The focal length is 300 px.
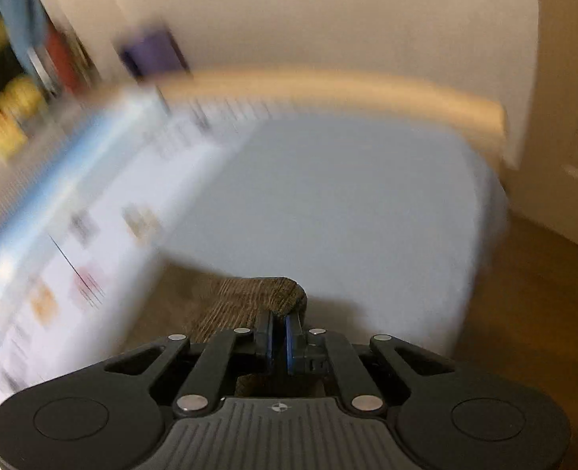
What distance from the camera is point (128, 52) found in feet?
3.010

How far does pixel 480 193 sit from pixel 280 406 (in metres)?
0.334

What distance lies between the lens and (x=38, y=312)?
1.297ft

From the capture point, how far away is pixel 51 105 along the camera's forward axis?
38.52 inches

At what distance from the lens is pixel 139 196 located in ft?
1.594

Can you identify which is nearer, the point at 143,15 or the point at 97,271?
the point at 97,271

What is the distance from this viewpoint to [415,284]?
25.2cm

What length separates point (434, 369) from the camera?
0.070m

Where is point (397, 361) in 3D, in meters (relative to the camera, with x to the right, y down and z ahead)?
(0.030, 0.034, 0.073)

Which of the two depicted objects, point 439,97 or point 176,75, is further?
point 176,75

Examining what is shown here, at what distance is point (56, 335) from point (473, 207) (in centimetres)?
61.0

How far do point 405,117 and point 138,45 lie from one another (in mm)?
1113

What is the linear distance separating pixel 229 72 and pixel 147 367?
47.39 inches

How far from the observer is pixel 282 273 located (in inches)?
11.85

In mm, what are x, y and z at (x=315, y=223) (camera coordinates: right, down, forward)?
(29, -12, 327)

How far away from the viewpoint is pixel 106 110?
98.8 cm

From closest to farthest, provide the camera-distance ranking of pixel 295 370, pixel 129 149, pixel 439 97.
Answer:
pixel 295 370 < pixel 439 97 < pixel 129 149

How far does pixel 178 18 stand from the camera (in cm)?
89.8

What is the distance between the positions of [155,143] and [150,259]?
0.340m

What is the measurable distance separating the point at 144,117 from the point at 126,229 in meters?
0.420

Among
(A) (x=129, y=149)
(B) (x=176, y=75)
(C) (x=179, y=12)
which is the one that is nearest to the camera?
(A) (x=129, y=149)

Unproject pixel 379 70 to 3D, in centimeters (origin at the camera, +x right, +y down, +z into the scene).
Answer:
(27.5, -49.7, 77.0)

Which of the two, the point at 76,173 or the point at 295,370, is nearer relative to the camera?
the point at 295,370
